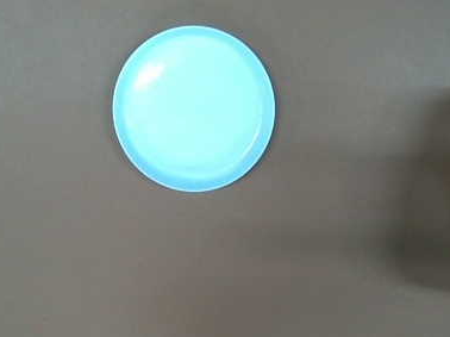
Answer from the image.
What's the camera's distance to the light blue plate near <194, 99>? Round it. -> 21 in
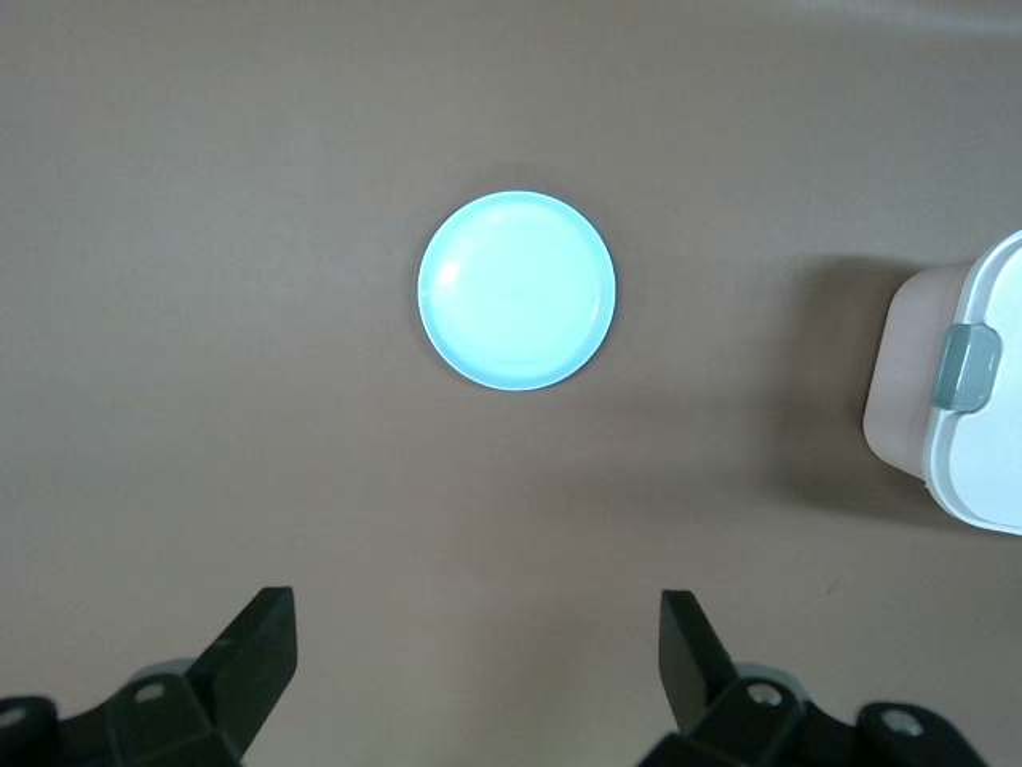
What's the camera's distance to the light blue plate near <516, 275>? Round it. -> 23 in
